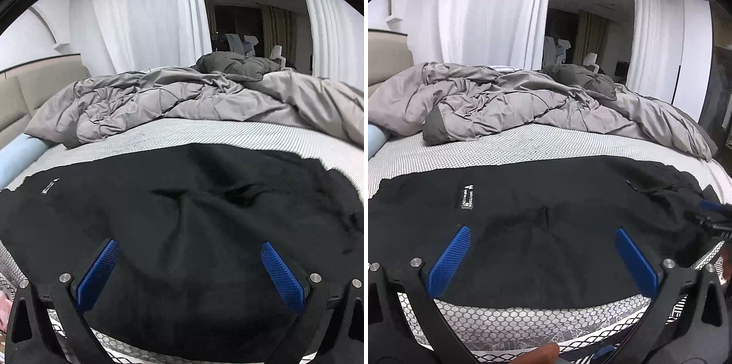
### Distance between the crumpled grey duvet located at <505, 98> and the white honeycomb-patterned mattress located at <518, 142> please
Report lengths in centimetres.
30

### Tell me which of the point at <516, 292> and the crumpled grey duvet located at <505, 98> is more distant from the lens.
crumpled grey duvet located at <505, 98>

### I'd like to know the distance between the point at <471, 214> and the small white label located at <466, 195>. Report lengths in centimetres.
6

### Estimate the distance from the camera to the point at <519, 264>. Report lengths in centimetres.
24

### How far is the small white label located at <466, 195> from me, looking through this camera in centimetres?
35

